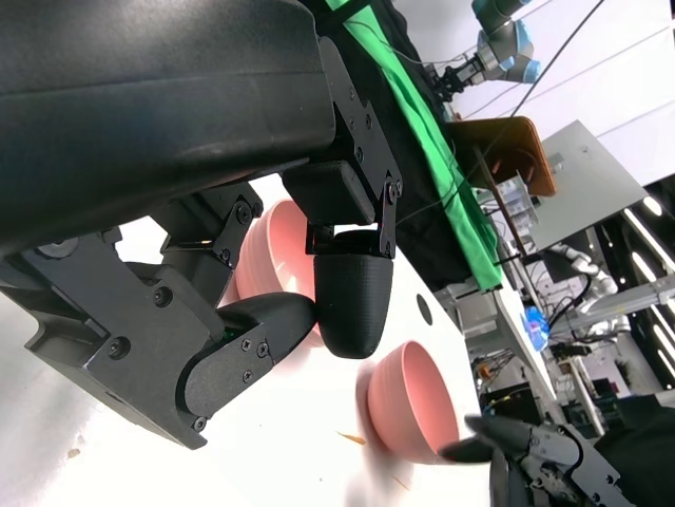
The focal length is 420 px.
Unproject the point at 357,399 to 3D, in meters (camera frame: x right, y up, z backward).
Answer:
(0.013, -0.139, -0.397)

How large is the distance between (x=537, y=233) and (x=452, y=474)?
3.655 ft

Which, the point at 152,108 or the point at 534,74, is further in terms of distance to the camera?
the point at 534,74

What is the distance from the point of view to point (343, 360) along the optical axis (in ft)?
1.325

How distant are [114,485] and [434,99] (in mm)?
1153

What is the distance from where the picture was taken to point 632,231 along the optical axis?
4.194m

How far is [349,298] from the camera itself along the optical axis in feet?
0.443

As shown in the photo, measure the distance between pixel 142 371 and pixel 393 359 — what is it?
32.9 centimetres

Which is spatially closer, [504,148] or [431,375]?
[431,375]

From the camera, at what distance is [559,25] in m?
1.913

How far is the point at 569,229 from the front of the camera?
4.461ft

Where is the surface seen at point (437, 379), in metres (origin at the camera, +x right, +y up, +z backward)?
(0.103, -0.138, -0.457)

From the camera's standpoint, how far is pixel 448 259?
1.084 m

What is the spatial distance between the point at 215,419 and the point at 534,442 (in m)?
0.182

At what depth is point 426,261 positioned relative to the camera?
1.083m

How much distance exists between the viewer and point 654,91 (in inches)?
82.82

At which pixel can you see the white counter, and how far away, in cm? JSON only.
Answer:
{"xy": [284, 433], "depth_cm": 29.1}

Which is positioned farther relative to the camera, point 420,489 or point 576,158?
point 576,158
